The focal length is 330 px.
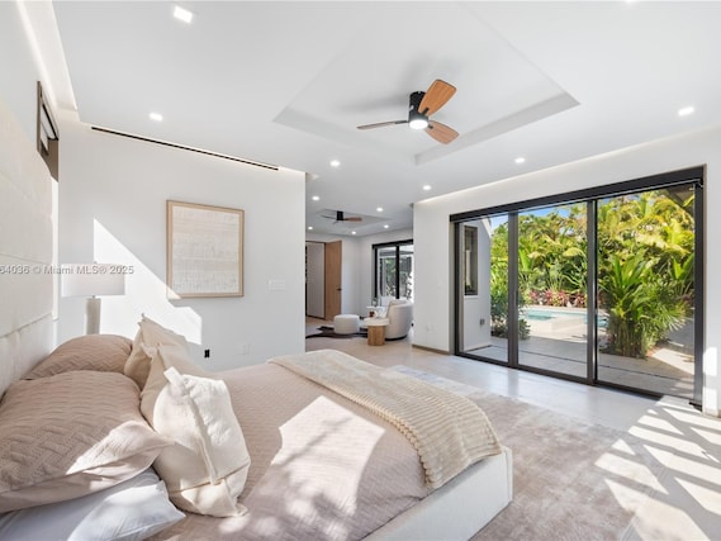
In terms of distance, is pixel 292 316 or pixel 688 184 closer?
pixel 688 184

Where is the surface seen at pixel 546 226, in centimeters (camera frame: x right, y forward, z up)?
(243, 422, 58)

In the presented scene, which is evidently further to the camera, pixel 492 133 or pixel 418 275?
pixel 418 275

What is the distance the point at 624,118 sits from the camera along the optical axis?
2617mm

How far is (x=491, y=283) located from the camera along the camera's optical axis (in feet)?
16.2

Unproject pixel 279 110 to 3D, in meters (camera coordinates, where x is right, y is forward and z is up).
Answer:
(-0.63, 2.67, 1.26)

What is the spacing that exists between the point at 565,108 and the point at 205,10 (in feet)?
8.24

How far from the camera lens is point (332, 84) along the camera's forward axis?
2.55 metres

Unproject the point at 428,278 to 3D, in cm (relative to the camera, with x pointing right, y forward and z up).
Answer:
(119, 569, -13)

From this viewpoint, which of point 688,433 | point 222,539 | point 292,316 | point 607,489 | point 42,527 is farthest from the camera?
point 292,316

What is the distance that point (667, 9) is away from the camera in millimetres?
1567

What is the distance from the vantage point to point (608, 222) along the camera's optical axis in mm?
3665

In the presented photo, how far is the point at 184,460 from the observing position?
1045 millimetres

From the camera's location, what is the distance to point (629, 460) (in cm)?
217

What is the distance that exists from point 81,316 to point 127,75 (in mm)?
2177

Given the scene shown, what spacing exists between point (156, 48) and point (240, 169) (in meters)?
2.03

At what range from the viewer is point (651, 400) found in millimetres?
3178

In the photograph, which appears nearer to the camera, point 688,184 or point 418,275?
point 688,184

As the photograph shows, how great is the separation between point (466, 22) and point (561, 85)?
33.1 inches

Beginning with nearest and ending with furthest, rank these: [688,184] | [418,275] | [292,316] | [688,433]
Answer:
[688,433], [688,184], [292,316], [418,275]

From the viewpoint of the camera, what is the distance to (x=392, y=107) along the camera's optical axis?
2.86 m

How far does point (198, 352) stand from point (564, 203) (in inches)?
181

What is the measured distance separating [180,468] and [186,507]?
0.41ft
